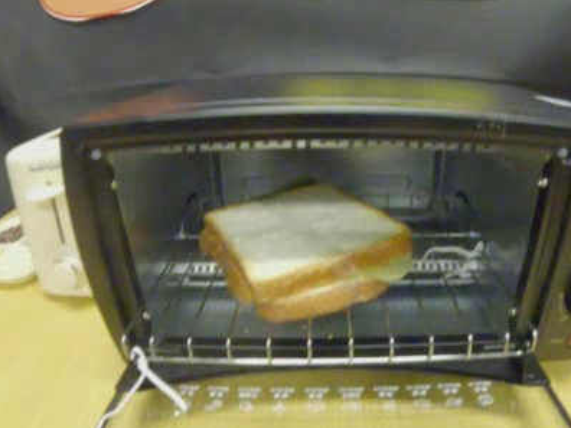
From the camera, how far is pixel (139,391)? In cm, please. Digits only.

26.6

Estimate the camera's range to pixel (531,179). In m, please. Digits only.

0.240

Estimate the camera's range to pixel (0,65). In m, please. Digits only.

0.694

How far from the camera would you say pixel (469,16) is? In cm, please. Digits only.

63.5

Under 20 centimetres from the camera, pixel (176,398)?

No

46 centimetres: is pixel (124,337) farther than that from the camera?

No

